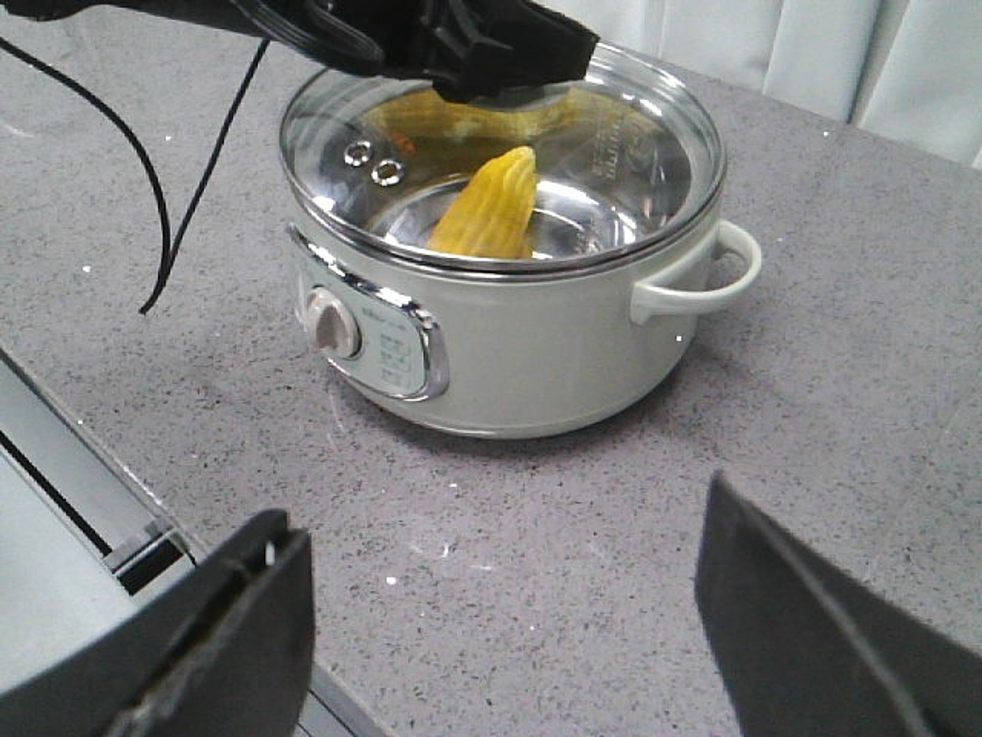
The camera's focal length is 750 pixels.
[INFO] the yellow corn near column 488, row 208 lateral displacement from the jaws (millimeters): 4 left
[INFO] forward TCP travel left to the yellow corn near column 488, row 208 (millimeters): 345
